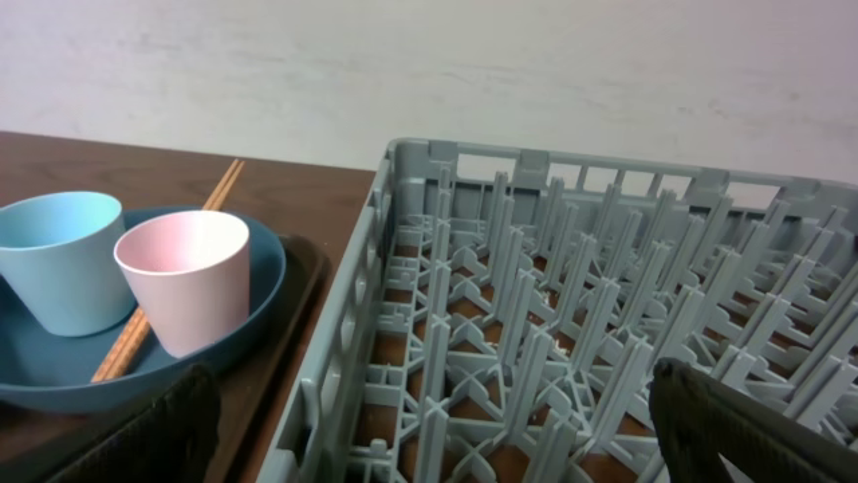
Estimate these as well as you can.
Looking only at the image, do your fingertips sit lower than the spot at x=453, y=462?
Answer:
no
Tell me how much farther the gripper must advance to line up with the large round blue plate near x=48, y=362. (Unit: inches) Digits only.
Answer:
6.0
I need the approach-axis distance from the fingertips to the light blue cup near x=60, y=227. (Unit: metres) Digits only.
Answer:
0.206
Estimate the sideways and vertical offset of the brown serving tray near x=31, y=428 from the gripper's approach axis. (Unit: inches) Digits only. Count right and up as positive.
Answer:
[-9.0, -5.2]
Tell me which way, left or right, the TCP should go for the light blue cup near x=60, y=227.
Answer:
left
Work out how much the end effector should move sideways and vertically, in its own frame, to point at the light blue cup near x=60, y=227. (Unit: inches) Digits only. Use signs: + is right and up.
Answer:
[-10.2, -1.8]
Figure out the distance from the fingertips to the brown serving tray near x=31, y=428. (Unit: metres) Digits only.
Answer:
0.286
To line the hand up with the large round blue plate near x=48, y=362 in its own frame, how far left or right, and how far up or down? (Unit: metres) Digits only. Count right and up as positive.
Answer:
[-0.251, -0.122]
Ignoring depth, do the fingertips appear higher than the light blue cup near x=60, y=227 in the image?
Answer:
no
